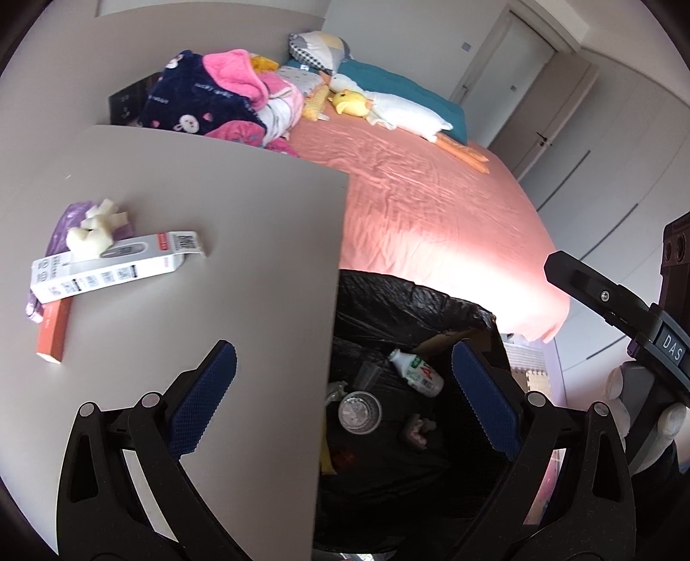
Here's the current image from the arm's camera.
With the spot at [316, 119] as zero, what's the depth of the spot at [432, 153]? About 238 mm further away.
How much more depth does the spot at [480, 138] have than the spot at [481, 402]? I'd say 3306 mm.
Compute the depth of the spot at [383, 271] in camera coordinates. It's about 932 mm away.
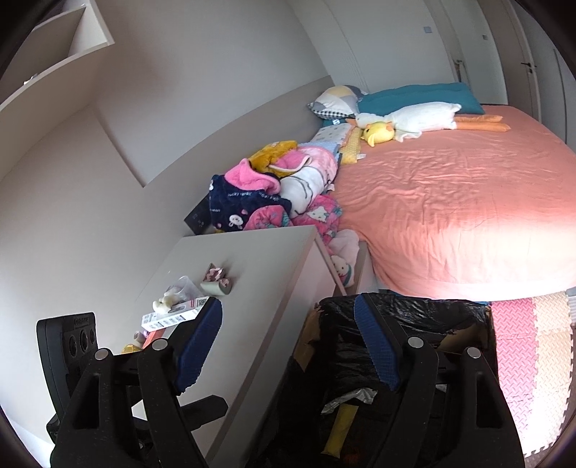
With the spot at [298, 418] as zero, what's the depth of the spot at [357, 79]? About 1688 mm further away.
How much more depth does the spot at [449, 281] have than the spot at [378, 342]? I'd say 597 mm.
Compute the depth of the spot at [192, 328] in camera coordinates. It's about 84 mm away.
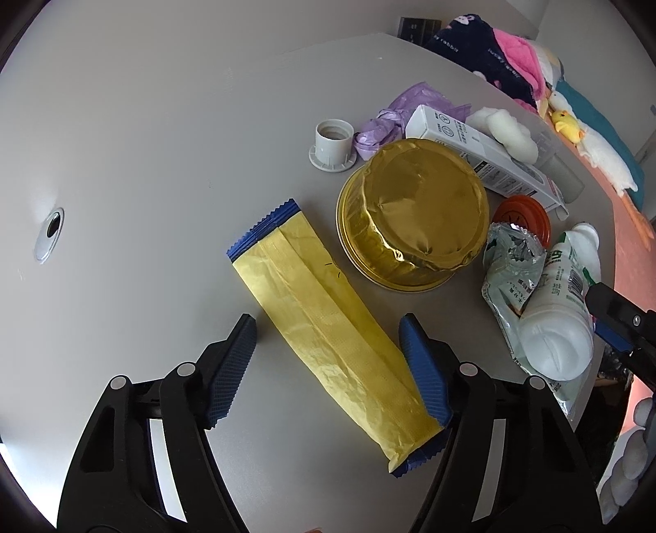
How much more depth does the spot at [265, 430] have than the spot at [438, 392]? I'd say 30 mm.
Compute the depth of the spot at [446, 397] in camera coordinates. It's about 65 mm away.
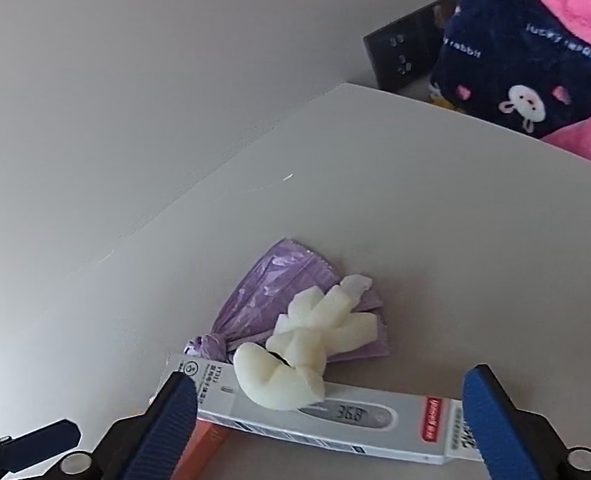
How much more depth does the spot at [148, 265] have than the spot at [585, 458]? I'd say 296 mm.
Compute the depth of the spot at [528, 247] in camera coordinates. It's about 224 mm away.
